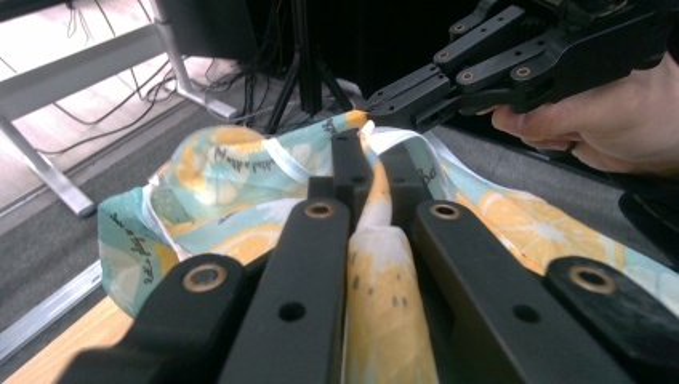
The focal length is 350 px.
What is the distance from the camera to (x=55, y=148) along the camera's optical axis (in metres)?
1.547

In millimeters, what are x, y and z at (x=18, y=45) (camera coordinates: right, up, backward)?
(-1725, 788, -1859)

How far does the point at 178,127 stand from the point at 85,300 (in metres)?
0.889

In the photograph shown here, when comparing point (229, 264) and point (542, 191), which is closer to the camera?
point (229, 264)

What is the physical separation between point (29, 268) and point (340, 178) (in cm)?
152.7

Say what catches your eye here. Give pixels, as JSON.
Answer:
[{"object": "cloth", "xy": [233, 180]}]

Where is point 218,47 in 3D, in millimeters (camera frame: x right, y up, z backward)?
(-613, 735, -1754)

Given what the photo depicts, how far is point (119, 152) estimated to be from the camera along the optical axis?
1550mm

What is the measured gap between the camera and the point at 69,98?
1811 mm

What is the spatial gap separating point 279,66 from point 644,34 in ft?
6.260

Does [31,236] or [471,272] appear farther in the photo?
[31,236]

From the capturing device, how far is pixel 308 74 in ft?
5.032

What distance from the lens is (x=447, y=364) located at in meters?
0.065

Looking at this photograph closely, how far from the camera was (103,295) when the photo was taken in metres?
1.104

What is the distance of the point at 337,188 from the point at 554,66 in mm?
122

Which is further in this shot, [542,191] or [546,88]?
[542,191]

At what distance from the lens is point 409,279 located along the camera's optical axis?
0.071 metres

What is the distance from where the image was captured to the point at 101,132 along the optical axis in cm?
163.6
